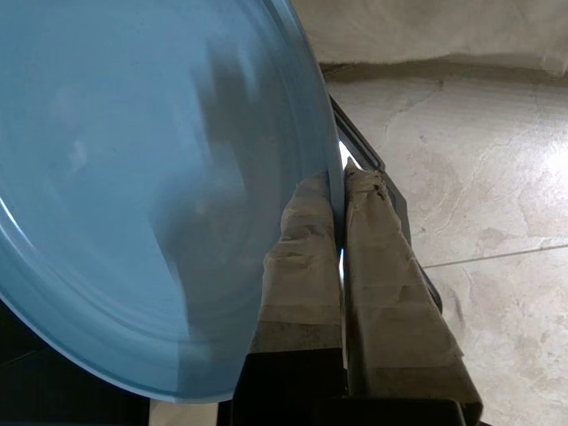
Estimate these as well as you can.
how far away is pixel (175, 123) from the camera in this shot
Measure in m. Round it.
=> 0.16 m
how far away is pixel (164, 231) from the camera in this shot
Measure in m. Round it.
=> 0.19 m
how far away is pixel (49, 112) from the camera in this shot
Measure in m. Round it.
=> 0.18 m
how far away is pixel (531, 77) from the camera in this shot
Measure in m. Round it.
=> 0.55 m
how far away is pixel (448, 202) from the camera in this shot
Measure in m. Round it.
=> 0.62 m
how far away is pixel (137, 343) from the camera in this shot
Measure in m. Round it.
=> 0.20 m
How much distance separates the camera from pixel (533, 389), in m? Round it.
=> 0.61 m
